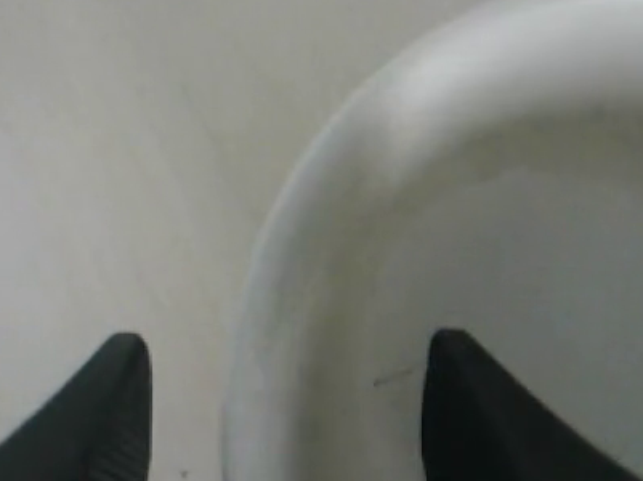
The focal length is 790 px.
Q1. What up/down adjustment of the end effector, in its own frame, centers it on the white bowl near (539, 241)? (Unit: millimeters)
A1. Offset is 5 mm up.

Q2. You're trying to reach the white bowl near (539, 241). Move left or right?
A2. Right, I think.

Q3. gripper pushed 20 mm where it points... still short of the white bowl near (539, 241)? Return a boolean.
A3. true

